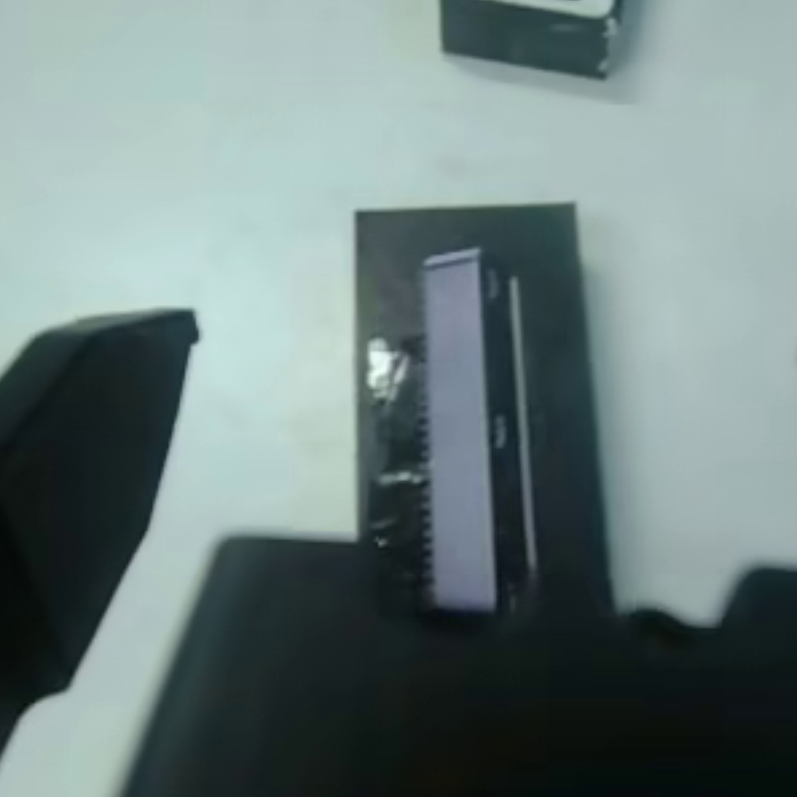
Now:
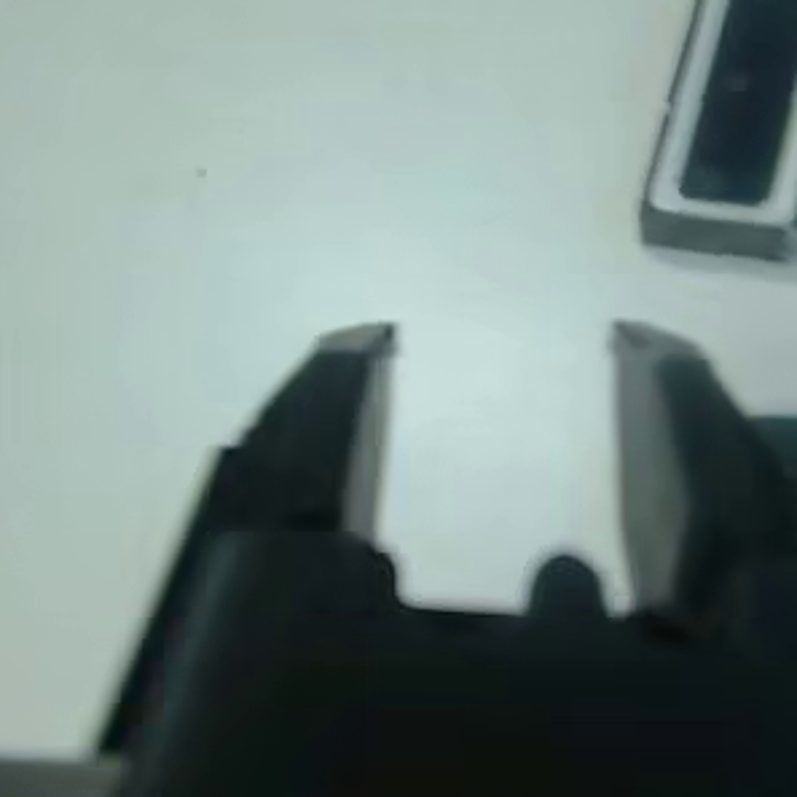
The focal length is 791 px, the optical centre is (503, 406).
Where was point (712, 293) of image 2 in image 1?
[520, 107]
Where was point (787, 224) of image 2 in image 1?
[606, 15]
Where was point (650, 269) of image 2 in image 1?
[448, 76]
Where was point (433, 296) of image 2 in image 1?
[176, 100]
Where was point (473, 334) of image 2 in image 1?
[232, 146]
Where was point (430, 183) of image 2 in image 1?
out of view
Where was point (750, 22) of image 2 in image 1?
out of view
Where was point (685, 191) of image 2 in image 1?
out of view
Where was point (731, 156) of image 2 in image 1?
out of view
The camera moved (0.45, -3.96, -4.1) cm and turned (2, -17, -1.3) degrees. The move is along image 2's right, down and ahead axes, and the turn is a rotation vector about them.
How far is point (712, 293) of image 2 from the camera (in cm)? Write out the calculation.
Same point in image 1: (520, 107)
Lens distortion: small
Without the rotation = (520, 107) rotated by (-2, 17, 1.3) degrees = (769, 127)
Parallax in y = 127 - 293 = -166 px
Pixels from centre = 127 - 406 = -279 px
Depth = (focal length * move down - pixels from centre * move ahead) / parallax = (791 * (-3.96) - (-279) * (-4.1)) / (-166) = (-3132.36 - 1143.9) / (-166) = -4276.26 / (-166) = 25.8 cm
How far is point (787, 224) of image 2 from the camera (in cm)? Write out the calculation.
Same point in image 1: (606, 15)
Lens distortion: small
Without the rotation = (606, 15) rotated by (-2, 17, 1.3) degrees = (868, 21)
Parallax in y = 21 - 224 = -203 px
Pixels from centre = 21 - 406 = -385 px
Depth = (focal length * move down - pixels from centre * move ahead) / parallax = (791 * (-3.96) - (-385) * (-4.1)) / (-203) = (-3132.36 - 1578.5) / (-203) = -4710.86 / (-203) = 23.2 cm
